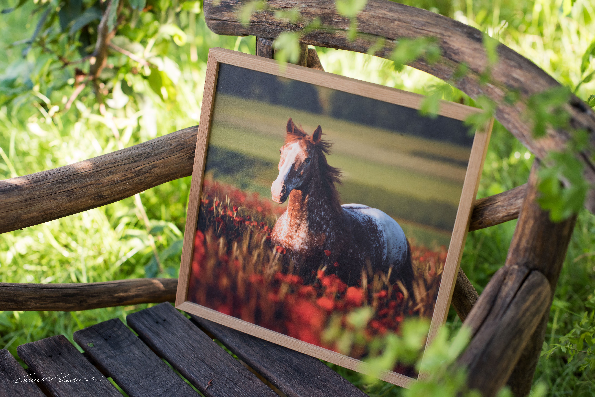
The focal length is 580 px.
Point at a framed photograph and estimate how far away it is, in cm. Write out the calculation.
Pixel: (325, 210)
Opposite edges: (206, 74), (435, 334)
Size in the image = √((435 - 206)² + (334 - 74)²) = 346 px
Actual size ≈ 55.0 cm
Distance = focal length · actual size / size in the image = 580 · 55.0 / 346 = 92.2 cm
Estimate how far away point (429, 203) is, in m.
0.876
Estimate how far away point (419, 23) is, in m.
0.806
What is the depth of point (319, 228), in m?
0.937
